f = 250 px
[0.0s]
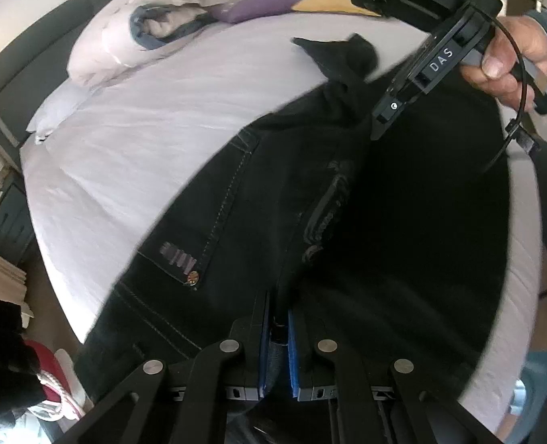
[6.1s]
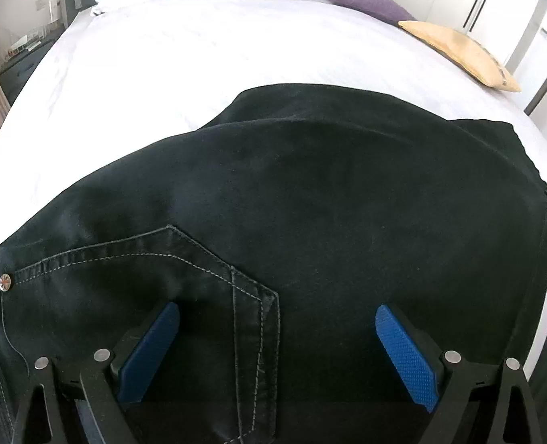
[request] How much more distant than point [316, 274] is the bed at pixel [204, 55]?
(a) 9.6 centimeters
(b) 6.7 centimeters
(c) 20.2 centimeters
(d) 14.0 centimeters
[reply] c
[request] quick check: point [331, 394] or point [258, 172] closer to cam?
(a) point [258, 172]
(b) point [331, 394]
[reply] b
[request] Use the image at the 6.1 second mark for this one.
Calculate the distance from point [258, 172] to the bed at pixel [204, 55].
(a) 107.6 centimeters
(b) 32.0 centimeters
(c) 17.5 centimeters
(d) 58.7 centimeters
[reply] b
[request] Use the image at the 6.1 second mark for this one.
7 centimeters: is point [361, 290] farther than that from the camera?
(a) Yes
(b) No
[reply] a
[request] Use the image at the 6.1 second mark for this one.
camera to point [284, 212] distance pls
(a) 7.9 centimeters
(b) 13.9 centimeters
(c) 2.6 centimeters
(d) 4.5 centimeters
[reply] b
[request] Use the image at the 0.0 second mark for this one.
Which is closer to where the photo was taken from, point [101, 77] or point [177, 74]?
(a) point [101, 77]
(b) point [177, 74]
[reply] b
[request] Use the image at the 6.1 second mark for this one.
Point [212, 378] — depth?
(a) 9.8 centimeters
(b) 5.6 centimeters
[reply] a
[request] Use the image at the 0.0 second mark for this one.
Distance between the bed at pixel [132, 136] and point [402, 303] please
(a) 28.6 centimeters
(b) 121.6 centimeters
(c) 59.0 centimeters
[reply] c
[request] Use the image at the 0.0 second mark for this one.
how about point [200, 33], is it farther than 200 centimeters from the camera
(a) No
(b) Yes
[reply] a
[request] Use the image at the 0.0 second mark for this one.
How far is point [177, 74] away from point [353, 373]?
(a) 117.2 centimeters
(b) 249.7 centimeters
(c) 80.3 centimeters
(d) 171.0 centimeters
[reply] c
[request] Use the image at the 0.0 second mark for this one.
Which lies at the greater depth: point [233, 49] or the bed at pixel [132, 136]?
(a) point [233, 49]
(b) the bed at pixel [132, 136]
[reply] a
